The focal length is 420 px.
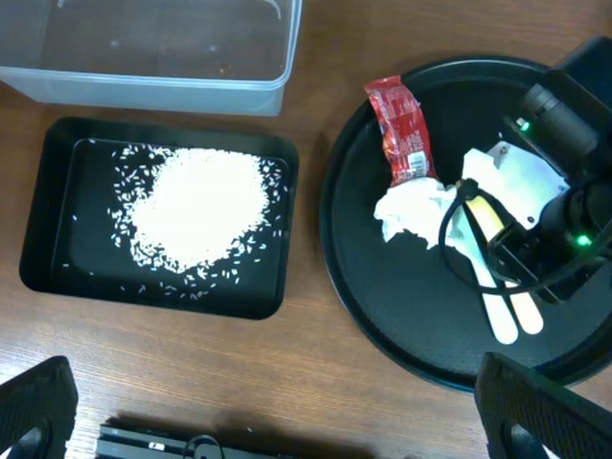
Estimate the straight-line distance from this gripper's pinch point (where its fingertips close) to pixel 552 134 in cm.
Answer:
26.1

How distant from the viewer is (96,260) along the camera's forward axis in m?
0.44

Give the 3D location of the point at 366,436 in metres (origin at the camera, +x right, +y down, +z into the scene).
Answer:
(0.061, 0.211, 0.425)

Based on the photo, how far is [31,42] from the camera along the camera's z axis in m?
0.45

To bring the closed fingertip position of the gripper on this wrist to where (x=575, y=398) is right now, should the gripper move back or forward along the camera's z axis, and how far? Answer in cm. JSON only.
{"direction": "back", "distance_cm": 2.2}

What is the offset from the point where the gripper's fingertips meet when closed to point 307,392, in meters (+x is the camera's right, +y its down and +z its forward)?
(0.008, 0.134, 0.334)

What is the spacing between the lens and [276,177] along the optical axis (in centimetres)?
45.9

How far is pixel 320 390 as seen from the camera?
1.408 feet

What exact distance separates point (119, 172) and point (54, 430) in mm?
416

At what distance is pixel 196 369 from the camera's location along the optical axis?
1.401 ft

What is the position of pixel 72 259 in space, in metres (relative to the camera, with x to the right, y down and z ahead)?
(-0.258, 0.033, 0.438)

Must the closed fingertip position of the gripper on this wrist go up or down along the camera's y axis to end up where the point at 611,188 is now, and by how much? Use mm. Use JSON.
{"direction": "up", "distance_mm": 59}

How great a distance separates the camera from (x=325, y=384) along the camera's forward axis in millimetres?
430

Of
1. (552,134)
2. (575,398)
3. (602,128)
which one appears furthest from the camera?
(552,134)

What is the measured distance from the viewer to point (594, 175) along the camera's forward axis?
0.27 meters

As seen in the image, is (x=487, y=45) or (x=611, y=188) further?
(x=487, y=45)

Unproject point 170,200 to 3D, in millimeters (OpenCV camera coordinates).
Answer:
(-151, -32, 450)

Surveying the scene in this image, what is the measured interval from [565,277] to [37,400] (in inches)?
13.82

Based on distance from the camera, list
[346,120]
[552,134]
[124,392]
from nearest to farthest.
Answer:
[552,134] < [124,392] < [346,120]

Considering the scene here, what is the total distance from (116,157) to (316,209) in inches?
9.19

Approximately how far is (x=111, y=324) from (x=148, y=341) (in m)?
0.04

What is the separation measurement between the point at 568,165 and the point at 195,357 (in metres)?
0.37

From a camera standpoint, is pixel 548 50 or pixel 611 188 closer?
pixel 611 188

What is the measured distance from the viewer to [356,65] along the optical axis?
48.6 centimetres

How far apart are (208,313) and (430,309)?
0.766ft

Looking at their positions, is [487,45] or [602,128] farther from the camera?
[487,45]

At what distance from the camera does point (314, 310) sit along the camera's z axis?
0.44 meters
